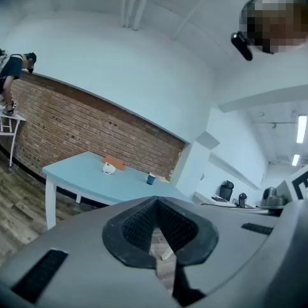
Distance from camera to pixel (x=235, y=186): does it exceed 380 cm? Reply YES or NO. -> NO
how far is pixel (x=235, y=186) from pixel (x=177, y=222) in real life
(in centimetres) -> Close to 316.3 cm.
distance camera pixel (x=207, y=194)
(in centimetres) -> The depth is 176.8 cm.
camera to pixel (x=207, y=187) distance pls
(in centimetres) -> 174.8 cm or so.
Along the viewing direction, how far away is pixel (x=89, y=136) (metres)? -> Estimated at 1.055 m.
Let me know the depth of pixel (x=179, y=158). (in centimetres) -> Estimated at 146.9 cm.
